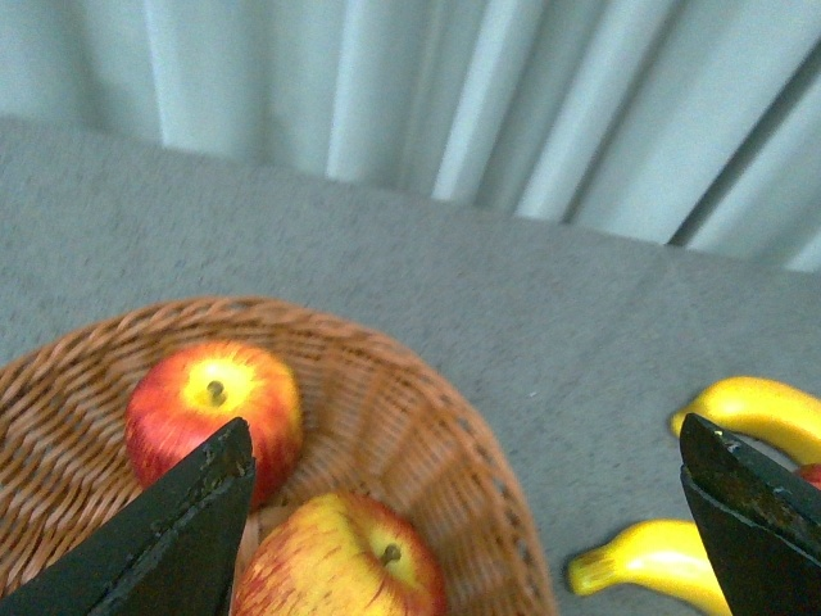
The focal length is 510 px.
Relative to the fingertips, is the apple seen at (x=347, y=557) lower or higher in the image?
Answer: The apple seen at (x=347, y=557) is lower in the image.
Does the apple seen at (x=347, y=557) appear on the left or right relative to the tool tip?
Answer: From what I can see, left.
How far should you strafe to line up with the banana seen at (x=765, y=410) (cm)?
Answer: Probably 22.6 centimeters right.
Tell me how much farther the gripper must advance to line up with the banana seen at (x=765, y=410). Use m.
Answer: Approx. 0.181 meters.
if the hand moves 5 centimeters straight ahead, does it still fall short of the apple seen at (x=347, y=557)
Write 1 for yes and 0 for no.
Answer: 0
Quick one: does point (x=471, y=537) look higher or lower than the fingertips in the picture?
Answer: Point (x=471, y=537) is lower in the picture.
